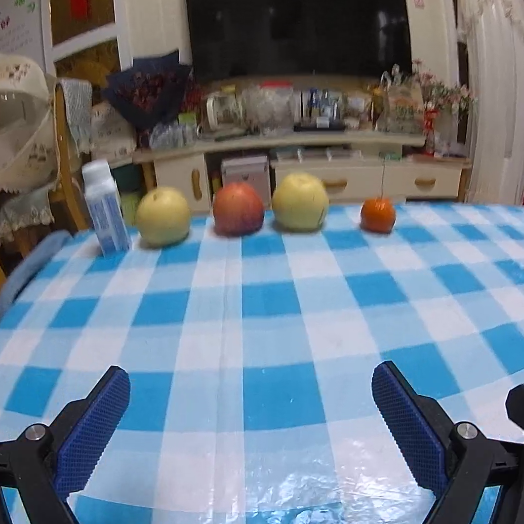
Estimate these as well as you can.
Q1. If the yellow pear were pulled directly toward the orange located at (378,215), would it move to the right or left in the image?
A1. Right

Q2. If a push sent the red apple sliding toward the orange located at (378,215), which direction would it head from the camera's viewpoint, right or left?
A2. Right

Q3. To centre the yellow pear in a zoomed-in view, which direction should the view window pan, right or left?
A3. Left

